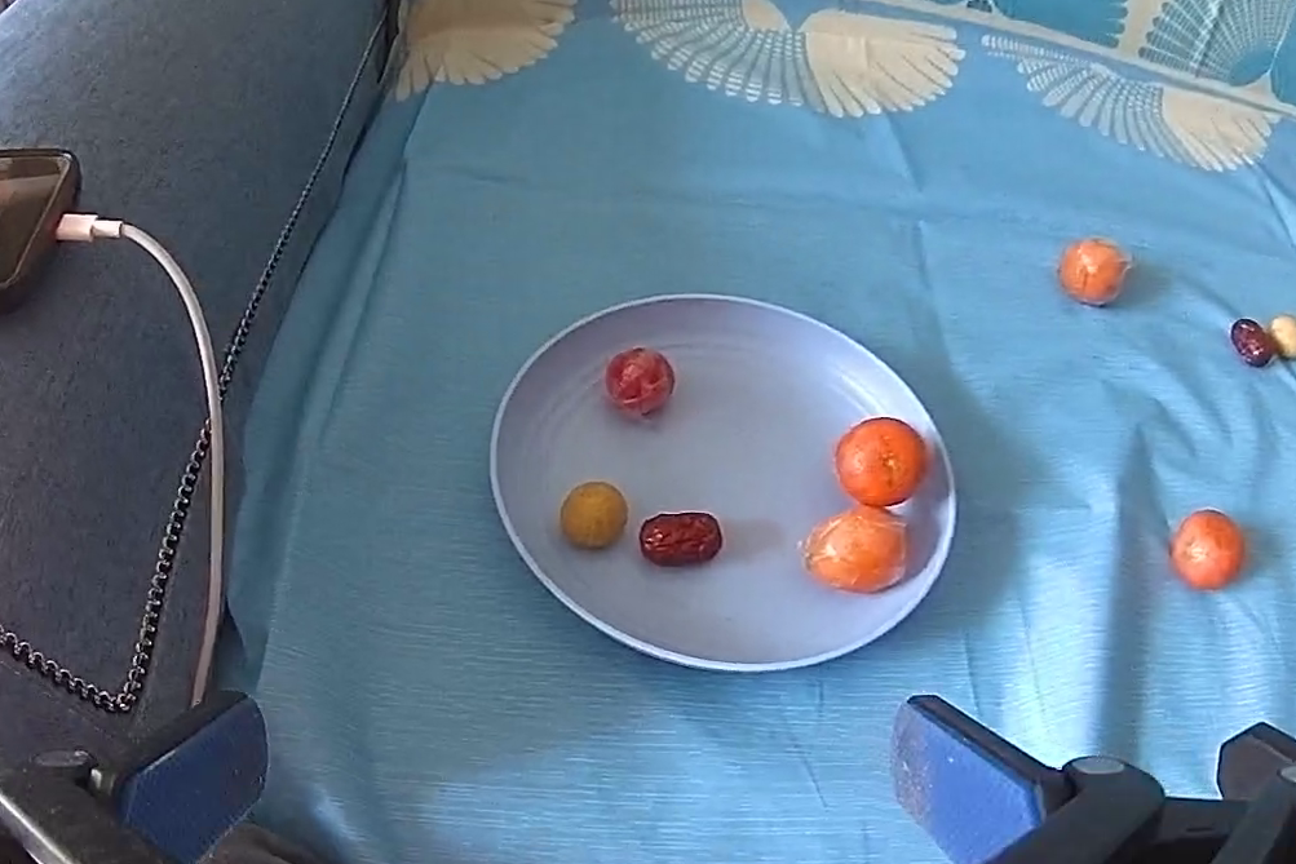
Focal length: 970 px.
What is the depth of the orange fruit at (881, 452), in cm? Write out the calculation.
Actual size ≈ 3.6 cm
Edges: (881, 417), (881, 506)
Apparent size = 506 - 417 = 89 px
Depth = focal length × actual size / apparent size = 970 × 3.6 / 89 = 39.2 cm
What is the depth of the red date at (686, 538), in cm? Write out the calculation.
Actual size ≈ 3.3 cm
Edges: (638, 541), (722, 537)
Apparent size = √((722 - 638)² + (541 - 537)²) = 84 px
Depth = focal length × actual size / apparent size = 970 × 3.3 / 84 = 38.1 cm
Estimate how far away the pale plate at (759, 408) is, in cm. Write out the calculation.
Actual size ≈ 19.2 cm
Edges: (491, 483), (951, 483)
Apparent size = 951 - 491 = 460 px
Depth = focal length × actual size / apparent size = 970 × 19.2 / 460 = 40.5 cm
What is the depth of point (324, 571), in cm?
35.8
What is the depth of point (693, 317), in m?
0.446
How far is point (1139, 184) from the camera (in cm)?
56.2
